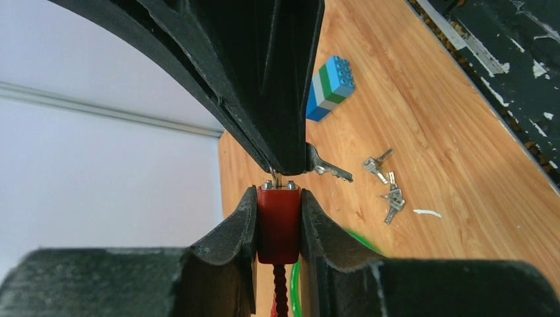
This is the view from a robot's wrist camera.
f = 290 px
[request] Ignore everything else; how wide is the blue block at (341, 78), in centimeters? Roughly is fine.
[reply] approximately 4 cm
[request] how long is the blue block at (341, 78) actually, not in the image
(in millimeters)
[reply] approximately 67 mm
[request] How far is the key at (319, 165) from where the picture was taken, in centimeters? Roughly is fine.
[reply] approximately 13 cm
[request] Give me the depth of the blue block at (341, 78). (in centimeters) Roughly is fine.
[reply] approximately 44 cm
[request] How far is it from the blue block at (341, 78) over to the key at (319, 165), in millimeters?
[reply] approximately 347 mm
